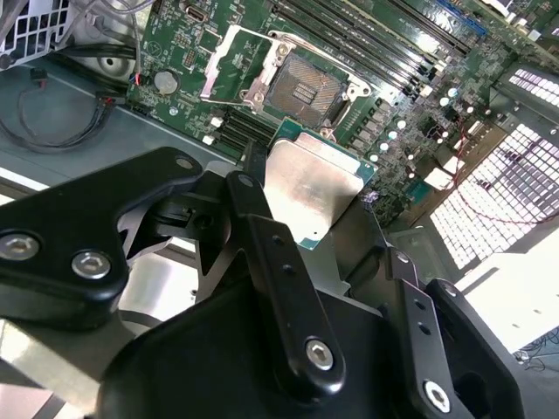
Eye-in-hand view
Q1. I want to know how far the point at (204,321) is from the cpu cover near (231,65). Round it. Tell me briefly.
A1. The distance separating the point at (204,321) and the cpu cover near (231,65) is roughly 0.28 metres.

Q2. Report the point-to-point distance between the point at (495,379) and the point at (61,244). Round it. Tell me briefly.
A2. The estimated distance from the point at (61,244) to the point at (495,379) is 0.10 metres.

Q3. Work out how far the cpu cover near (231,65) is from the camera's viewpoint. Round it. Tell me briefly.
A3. From where the picture was taken, the cpu cover near (231,65) is about 0.30 metres away.

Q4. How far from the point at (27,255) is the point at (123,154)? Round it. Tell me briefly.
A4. The distance of the point at (123,154) from the point at (27,255) is about 0.24 metres.

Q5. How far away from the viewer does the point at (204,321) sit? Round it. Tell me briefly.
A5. The point at (204,321) lies at roughly 0.06 metres from the camera.

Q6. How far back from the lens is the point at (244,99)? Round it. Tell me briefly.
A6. Looking through the camera, the point at (244,99) is about 0.31 metres away.

